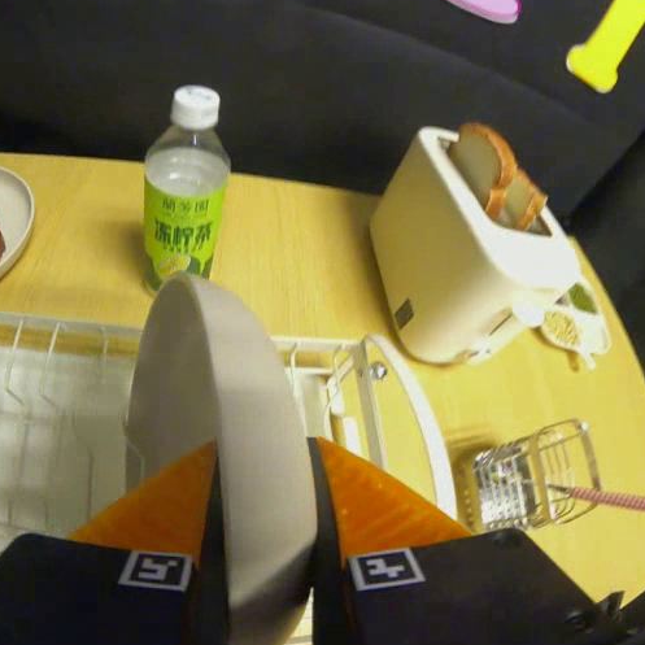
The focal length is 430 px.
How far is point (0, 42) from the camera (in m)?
0.36
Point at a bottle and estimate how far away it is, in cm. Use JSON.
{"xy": [184, 196], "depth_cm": 27.6}
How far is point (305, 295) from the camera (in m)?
0.42
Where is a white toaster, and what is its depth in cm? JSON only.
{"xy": [458, 265], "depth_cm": 31.5}
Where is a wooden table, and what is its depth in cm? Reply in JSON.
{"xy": [301, 260], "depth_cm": 45.0}
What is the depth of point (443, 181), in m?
0.34
